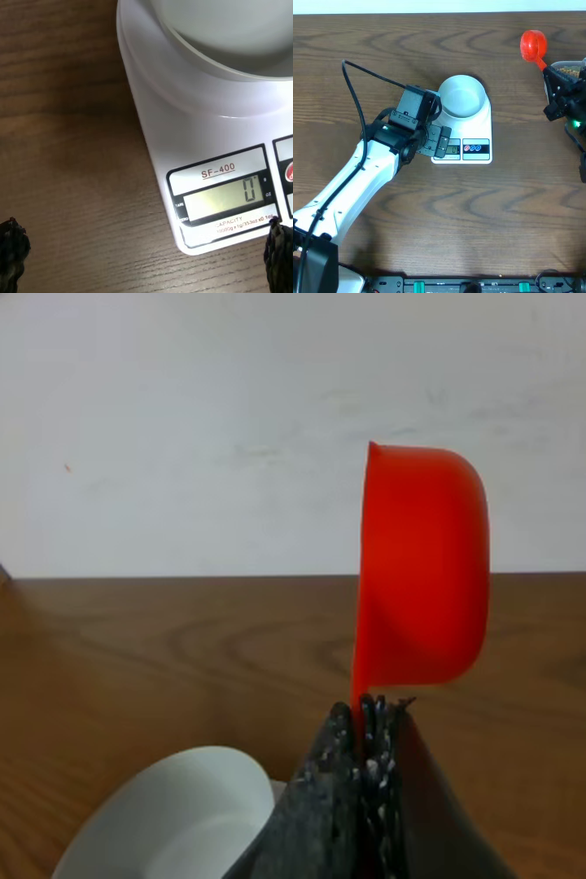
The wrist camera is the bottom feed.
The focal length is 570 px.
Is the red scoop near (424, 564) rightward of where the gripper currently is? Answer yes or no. Yes.
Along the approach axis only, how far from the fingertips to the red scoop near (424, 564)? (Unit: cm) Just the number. 1.9
